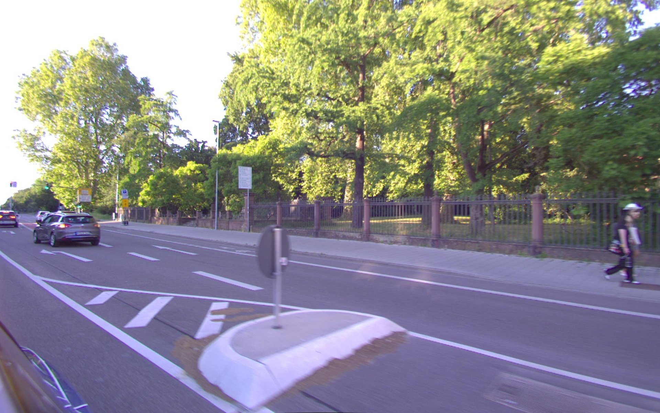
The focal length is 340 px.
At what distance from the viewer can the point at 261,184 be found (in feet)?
84.9

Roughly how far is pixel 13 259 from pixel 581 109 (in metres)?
17.8

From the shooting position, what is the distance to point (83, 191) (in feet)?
183

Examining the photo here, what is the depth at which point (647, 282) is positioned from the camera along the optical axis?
758 cm

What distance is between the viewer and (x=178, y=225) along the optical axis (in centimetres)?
3480

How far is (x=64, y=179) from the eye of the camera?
62.8 m

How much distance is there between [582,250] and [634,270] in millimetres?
2846

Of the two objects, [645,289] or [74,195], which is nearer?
[645,289]

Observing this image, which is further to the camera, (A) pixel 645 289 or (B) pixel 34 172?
(B) pixel 34 172

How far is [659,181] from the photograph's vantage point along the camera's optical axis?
373 inches

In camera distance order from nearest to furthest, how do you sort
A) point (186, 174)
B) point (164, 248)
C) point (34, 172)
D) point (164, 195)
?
point (164, 248) < point (164, 195) < point (186, 174) < point (34, 172)

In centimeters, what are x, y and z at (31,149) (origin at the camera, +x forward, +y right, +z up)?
(5127, -4394, 804)

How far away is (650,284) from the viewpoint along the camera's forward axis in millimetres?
7437

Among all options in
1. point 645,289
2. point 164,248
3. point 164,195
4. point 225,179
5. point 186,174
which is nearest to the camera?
point 645,289

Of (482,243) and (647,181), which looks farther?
(482,243)

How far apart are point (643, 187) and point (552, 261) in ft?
9.66

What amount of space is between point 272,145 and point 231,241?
937 centimetres

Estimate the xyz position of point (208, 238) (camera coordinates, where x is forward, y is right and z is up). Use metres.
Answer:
(20.66, -7.00, -1.94)

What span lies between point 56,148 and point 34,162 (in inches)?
398

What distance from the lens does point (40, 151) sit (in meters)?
52.5

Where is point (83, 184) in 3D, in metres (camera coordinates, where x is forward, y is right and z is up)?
(58.56, -41.17, 3.51)

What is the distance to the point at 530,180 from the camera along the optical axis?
37099 mm

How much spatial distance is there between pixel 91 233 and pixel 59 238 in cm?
105
